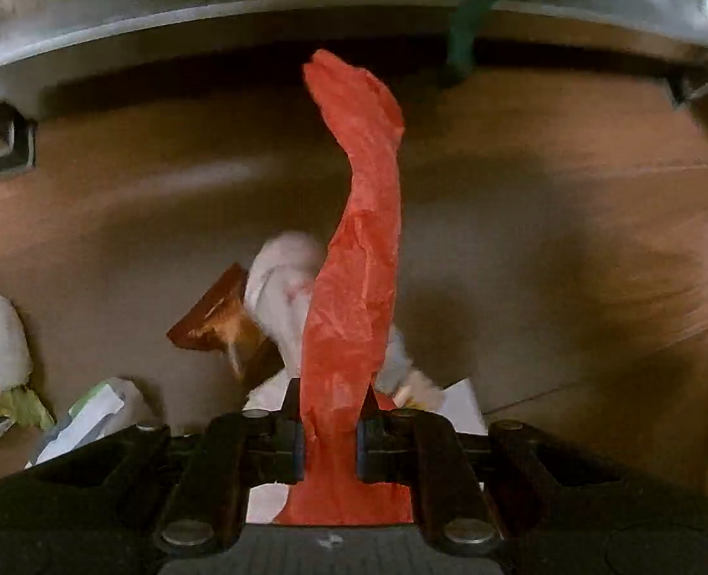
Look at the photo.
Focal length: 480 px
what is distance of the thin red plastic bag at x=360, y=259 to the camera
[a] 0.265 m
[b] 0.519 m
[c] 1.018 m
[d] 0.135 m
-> d
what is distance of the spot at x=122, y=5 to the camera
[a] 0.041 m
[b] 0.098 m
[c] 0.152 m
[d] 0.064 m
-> c
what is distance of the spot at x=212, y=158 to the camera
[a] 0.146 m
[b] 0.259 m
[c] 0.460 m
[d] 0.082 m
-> b
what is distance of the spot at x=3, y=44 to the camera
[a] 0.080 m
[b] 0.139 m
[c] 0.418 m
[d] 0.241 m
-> b
